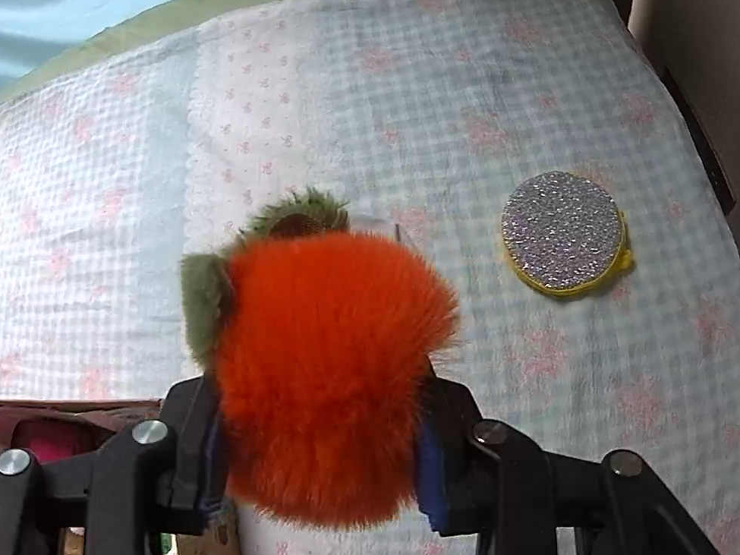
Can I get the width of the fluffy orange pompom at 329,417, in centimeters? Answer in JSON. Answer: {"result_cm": 4.1}
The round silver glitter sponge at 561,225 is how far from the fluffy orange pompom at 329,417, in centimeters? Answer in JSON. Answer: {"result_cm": 33.1}
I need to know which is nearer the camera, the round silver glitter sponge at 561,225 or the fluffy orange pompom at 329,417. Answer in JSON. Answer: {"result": "fluffy orange pompom"}
